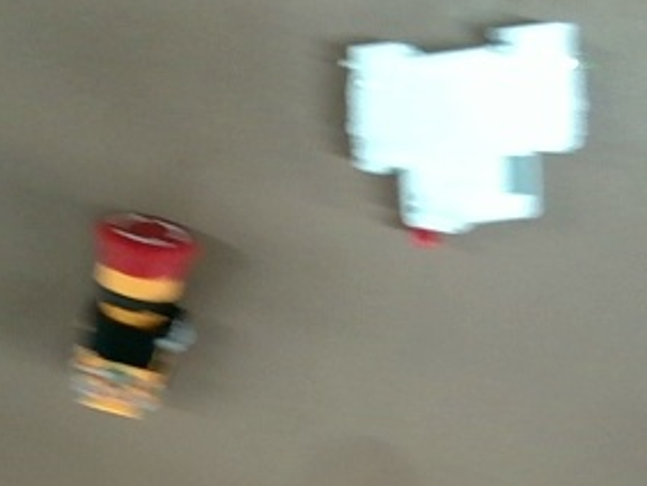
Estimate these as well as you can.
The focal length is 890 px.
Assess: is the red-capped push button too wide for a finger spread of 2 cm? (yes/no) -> Yes.
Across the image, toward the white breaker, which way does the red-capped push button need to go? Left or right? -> right
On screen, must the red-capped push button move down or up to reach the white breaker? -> up
